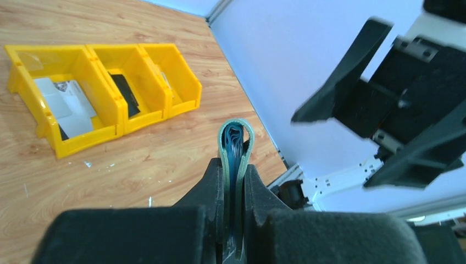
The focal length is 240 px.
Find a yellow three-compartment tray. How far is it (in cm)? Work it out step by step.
Position in the image: (165, 87)
Endpoints: (24, 101), (199, 99)
Size in the image = sqrt((199 - 24)^2 + (101 - 99)^2) = 175 px
Physical size ≈ 36.0 cm
Depth = focal length * physical size / size in the image = 240 * 36.0 / 175 = 49.4 cm
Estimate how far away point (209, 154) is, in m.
0.653
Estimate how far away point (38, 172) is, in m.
0.373
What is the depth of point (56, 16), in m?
0.518
